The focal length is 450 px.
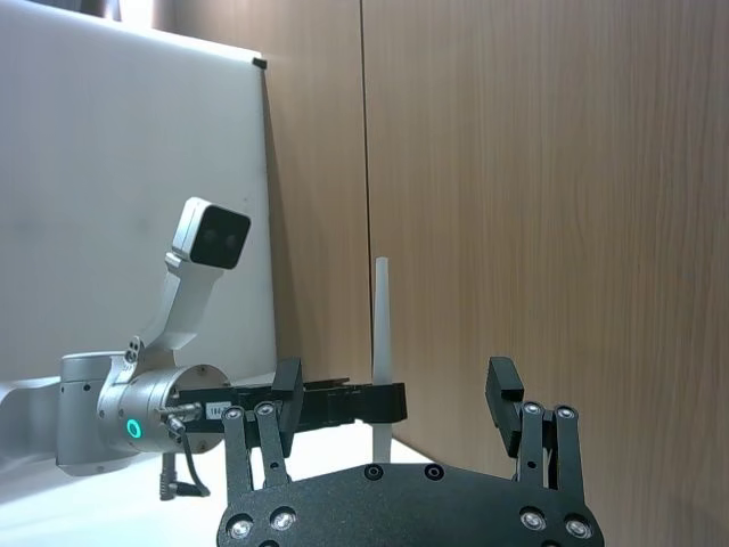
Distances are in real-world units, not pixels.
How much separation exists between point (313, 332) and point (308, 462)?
28.2 cm

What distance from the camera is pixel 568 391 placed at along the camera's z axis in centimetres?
44.6

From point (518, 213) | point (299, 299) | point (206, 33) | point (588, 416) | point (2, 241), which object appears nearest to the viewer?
point (588, 416)

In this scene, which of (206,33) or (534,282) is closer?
(534,282)

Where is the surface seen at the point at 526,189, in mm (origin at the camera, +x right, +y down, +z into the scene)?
(166, -87, 462)

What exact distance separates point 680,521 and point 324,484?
1.341ft

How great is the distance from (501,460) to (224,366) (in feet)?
2.007

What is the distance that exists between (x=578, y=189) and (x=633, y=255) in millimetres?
79

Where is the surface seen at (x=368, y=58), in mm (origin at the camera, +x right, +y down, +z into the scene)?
(3, -312, 647)

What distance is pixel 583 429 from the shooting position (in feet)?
1.437

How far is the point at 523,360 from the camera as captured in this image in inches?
19.13

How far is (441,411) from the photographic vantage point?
0.601 metres

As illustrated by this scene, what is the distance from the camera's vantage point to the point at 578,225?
422 mm

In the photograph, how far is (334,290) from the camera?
31.01 inches

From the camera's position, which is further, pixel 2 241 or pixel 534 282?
pixel 2 241

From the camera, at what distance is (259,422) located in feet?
0.472

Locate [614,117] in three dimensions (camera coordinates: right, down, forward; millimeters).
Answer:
(215, -135, 385)

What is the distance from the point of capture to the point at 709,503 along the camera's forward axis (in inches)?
14.02

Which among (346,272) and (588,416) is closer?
(588,416)

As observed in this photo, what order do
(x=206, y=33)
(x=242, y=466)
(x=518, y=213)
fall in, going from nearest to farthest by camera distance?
(x=242, y=466)
(x=518, y=213)
(x=206, y=33)

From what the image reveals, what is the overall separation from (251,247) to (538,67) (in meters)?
0.670

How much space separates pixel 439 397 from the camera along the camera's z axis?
602mm

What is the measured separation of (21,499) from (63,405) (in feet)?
1.292
